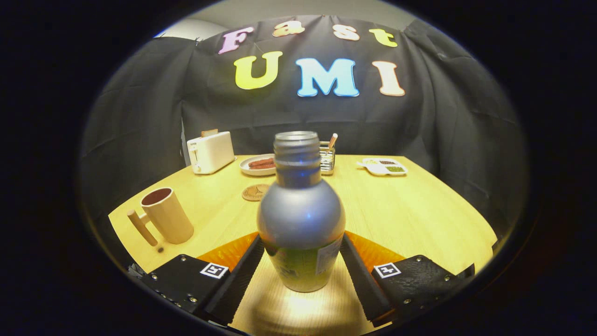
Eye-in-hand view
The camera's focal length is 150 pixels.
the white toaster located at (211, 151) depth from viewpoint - 549 millimeters
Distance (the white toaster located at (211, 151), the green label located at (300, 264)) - 619 millimeters
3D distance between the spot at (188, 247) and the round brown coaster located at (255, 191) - 251 millimeters
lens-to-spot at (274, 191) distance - 94 millimeters
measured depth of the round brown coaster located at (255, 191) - 407 millimeters
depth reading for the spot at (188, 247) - 199 millimeters
